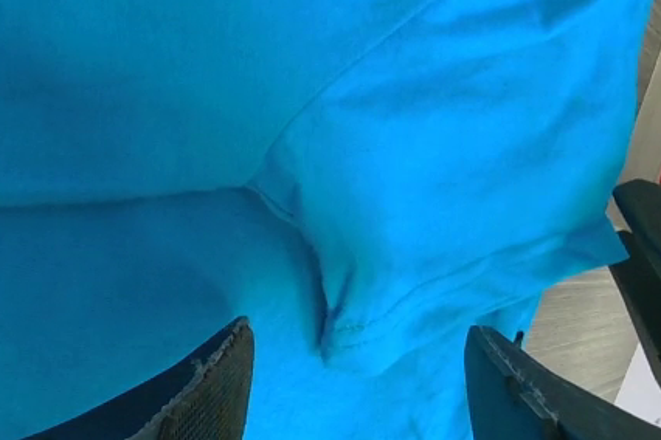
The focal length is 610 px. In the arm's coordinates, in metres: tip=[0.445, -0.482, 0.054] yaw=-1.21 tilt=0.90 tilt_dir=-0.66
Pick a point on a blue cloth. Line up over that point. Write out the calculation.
Blue cloth: pixel (326, 113)
Where the gripper would land: (287, 295)
Gap right in the picture ≈ 0.014 m
Gap up in the picture ≈ 0.047 m
Picture right, in the arm's axes = (cos(yaw), sin(yaw)) = (cos(-1.21), sin(-1.21)) = (0.353, -0.936)
Picture up, in the arm's axes = (-sin(yaw), cos(yaw)) = (0.936, 0.353)
Move = gap right · picture right + gap up · picture up = 0.014 · (0.353, -0.936) + 0.047 · (0.936, 0.353) = (0.049, 0.003) m
Target = tip + move = (0.445, -0.482) + (0.049, 0.003) = (0.494, -0.479) m
Length of the move = √(0.049² + 0.003²) = 0.049 m
Lined up to begin with (within 0.02 m)? 0.049 ≥ 0.02, so no
